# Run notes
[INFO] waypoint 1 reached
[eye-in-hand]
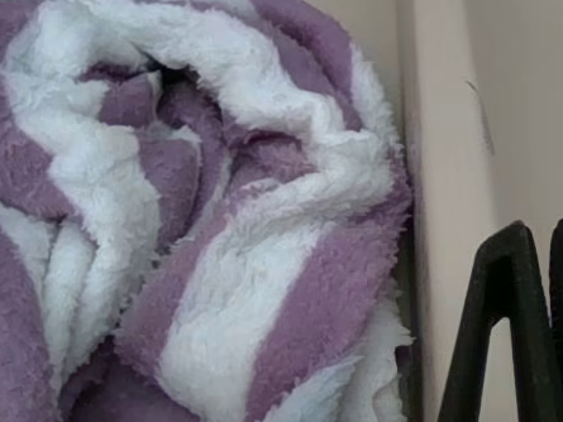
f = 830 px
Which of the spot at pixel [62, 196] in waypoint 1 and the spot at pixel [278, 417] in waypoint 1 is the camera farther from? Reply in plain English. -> The farther one is the spot at pixel [62, 196] in waypoint 1.
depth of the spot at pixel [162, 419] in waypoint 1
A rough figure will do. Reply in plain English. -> It's about 18 cm away.
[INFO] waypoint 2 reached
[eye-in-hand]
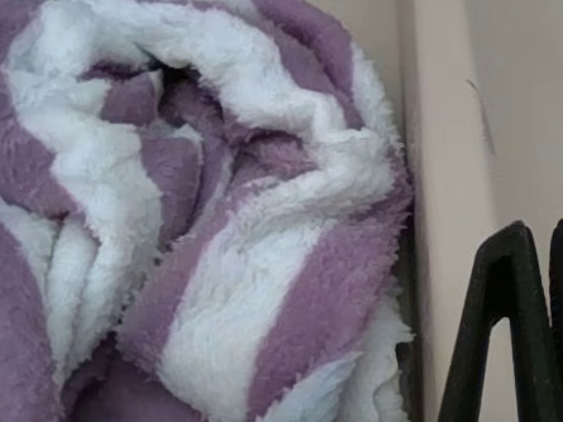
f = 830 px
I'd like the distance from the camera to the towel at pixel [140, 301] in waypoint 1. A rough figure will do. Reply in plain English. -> About 19 cm.
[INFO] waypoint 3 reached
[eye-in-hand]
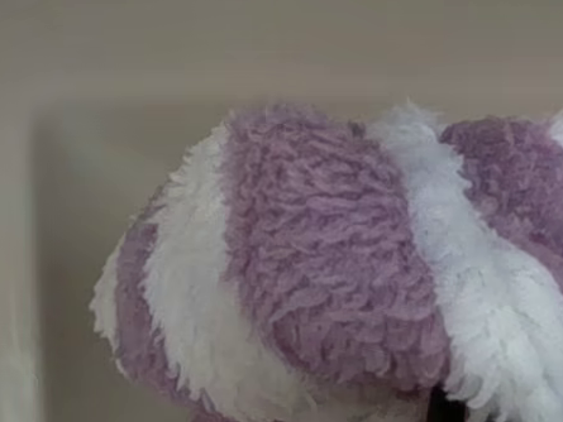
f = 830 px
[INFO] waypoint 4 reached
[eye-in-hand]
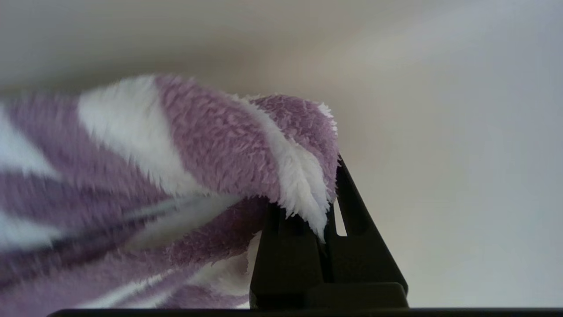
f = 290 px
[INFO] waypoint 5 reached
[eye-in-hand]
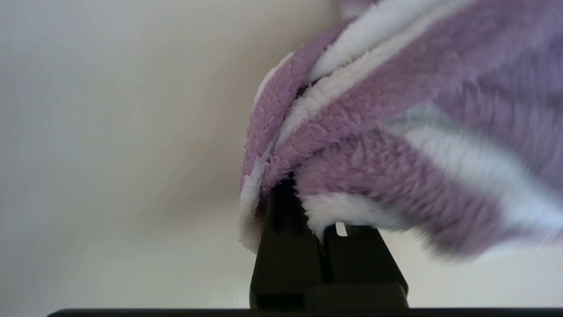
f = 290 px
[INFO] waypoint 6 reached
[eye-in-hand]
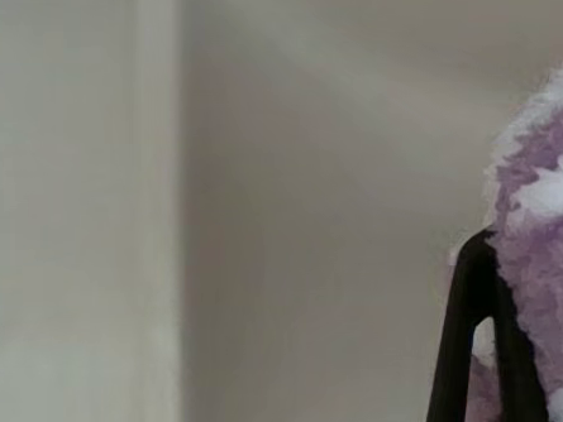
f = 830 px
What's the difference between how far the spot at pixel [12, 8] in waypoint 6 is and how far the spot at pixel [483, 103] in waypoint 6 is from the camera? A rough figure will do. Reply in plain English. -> Roughly 5 cm.
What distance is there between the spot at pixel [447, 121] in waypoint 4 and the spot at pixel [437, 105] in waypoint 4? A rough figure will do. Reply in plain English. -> Looks like 1 cm.
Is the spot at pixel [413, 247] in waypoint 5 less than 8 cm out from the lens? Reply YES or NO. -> NO
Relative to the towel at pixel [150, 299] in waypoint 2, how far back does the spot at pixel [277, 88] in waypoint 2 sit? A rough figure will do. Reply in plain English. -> The spot at pixel [277, 88] in waypoint 2 is farther by 5 cm.
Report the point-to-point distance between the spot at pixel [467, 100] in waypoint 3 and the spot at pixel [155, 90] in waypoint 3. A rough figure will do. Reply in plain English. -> Around 13 cm, point to point.
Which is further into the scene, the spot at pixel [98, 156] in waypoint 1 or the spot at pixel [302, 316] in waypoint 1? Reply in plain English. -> The farther one is the spot at pixel [98, 156] in waypoint 1.
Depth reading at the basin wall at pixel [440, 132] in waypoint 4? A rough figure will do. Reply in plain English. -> Close to 16 cm.
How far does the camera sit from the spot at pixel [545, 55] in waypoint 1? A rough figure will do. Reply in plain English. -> Somewhere near 36 cm.
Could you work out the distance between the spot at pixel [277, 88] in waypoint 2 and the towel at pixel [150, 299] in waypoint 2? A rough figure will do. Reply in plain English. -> That's roughly 8 cm.
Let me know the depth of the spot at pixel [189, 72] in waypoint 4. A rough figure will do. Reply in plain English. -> Approximately 14 cm.
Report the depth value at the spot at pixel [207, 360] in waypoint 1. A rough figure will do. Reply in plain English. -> 17 cm.
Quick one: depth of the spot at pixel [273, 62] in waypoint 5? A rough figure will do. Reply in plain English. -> Around 14 cm.
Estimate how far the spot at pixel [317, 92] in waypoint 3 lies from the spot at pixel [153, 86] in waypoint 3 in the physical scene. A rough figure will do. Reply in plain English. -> That's roughly 7 cm.
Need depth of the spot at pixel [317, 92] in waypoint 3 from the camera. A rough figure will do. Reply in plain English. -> Approximately 36 cm.
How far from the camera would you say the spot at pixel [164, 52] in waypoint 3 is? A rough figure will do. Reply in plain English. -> Close to 37 cm.
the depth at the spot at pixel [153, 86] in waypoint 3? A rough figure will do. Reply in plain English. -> That's 37 cm.
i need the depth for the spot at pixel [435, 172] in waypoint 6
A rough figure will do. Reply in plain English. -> Estimated at 37 cm.
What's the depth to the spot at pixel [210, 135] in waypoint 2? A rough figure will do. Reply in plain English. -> Its depth is about 24 cm.
